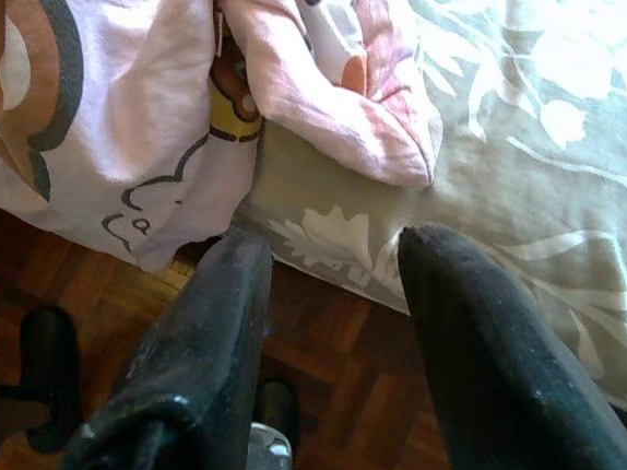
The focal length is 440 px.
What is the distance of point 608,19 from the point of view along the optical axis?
280 mm

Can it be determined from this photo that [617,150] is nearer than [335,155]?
No

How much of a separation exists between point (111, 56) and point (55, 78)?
0.028 meters

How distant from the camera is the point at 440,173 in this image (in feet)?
0.887

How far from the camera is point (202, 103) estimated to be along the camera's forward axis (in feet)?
0.731

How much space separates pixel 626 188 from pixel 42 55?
0.334 metres

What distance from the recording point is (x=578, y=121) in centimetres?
27.1

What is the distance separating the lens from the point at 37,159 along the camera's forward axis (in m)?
0.227

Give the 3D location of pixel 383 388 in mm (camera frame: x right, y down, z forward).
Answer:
(107, 235, 670)

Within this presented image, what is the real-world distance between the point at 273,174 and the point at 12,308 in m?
0.611

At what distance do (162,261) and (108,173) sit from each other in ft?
0.530

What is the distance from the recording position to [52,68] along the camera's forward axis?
0.653ft

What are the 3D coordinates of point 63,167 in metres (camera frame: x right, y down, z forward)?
(-0.130, -0.035, 0.225)

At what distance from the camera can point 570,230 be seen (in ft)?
0.883

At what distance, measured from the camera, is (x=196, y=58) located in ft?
0.681

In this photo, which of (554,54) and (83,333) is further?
(83,333)

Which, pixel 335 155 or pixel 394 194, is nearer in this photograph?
pixel 335 155

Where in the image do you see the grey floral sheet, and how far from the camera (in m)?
[536, 161], 0.267 m
